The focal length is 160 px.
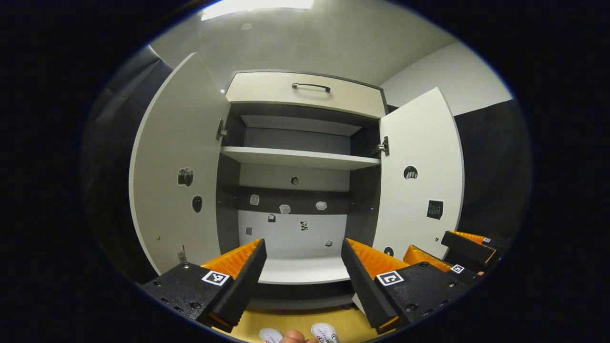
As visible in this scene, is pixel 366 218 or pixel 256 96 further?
pixel 366 218

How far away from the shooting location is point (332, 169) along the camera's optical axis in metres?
0.710

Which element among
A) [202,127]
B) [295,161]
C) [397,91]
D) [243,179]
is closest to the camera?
[202,127]

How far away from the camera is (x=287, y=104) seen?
0.380m

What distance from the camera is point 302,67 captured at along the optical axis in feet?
4.984

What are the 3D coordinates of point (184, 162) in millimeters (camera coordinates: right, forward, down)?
(-212, 207, -21)

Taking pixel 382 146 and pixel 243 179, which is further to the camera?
pixel 243 179

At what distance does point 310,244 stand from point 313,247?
29mm

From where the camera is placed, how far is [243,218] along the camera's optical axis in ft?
2.192

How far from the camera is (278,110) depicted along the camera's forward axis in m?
0.418

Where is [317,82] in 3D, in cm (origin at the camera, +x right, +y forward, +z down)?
(4.0, 38.8, -31.6)

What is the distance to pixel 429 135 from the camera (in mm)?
216

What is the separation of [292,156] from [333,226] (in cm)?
48.1

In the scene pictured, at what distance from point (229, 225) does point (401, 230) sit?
1.840 ft

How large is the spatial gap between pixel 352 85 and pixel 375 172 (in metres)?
0.335

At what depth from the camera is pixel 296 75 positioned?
38.5 centimetres

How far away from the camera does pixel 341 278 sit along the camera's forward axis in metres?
0.416

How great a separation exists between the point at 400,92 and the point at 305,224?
1.914 metres

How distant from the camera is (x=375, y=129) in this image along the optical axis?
0.447 m

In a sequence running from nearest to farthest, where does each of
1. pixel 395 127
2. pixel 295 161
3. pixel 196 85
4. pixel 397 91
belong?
pixel 196 85, pixel 395 127, pixel 295 161, pixel 397 91

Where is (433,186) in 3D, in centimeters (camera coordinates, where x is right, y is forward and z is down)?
(24.1, 20.8, 2.9)

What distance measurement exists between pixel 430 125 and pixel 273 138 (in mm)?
631
